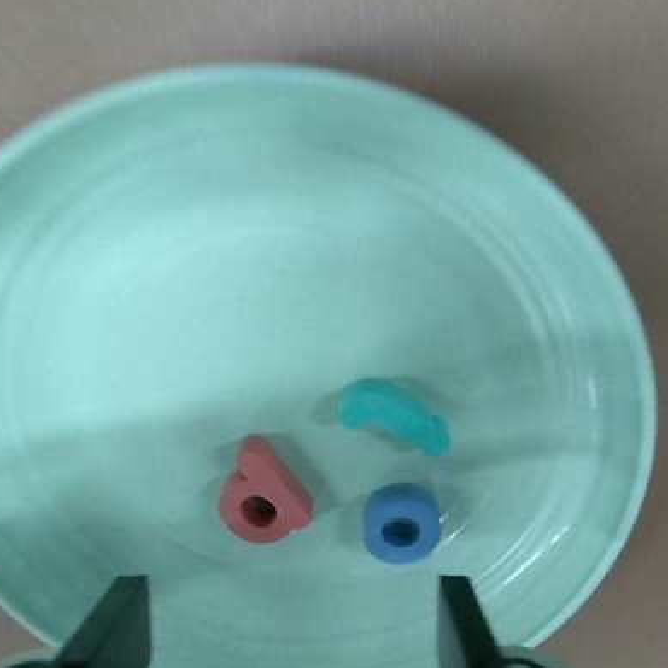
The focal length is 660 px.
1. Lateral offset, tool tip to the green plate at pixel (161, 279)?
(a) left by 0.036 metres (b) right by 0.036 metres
(a) left by 0.036 metres
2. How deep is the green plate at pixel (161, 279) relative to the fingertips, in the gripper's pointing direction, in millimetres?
18 millimetres.
